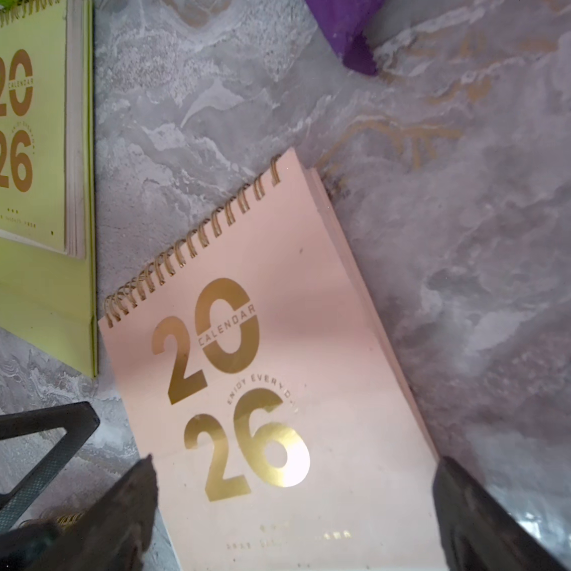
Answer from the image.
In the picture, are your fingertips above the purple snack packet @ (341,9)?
No.
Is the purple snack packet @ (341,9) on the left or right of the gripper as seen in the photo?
That's right.
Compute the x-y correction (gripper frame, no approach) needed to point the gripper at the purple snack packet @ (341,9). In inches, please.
It's 0.5 inches right and 4.3 inches up.
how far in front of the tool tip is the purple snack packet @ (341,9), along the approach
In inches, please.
Something like 2.2 inches.
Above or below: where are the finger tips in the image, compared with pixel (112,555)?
The finger tips appear above pixel (112,555) in the image.
